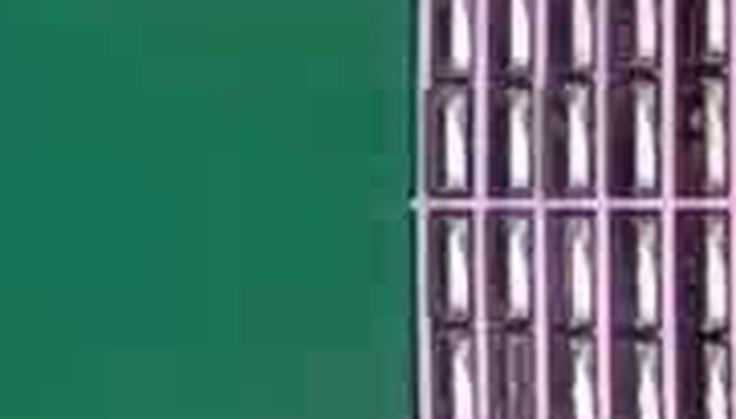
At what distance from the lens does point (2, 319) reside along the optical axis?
0.34 metres

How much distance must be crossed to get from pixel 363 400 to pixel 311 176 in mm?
148

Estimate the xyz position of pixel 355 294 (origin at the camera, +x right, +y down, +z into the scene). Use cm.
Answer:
(-0.5, 5.3, 55.4)

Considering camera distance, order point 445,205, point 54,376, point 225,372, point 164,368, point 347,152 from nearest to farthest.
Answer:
point 54,376 → point 164,368 → point 225,372 → point 347,152 → point 445,205

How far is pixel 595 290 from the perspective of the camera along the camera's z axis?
540 mm

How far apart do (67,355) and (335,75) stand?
0.24m

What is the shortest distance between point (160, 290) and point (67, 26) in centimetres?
12.0

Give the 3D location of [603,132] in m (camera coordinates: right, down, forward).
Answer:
(0.148, -0.048, 0.534)

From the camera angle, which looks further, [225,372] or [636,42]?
[636,42]

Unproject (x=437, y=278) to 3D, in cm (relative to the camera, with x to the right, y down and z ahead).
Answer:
(4.8, 4.7, 59.7)

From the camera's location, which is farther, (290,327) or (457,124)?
(457,124)

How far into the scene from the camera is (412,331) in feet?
2.00

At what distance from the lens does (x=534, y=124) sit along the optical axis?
560 mm

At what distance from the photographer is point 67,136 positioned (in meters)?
0.37

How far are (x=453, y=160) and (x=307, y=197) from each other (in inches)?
4.70

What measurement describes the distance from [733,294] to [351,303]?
9.12 inches

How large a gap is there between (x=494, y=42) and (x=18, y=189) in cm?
32.5

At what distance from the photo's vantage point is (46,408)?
0.36 m

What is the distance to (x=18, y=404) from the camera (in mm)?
348

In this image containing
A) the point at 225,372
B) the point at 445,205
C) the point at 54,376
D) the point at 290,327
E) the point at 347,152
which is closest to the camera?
the point at 54,376

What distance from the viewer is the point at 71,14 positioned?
0.37 meters

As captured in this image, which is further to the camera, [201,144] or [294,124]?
[294,124]

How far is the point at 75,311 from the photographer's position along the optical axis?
0.37 metres
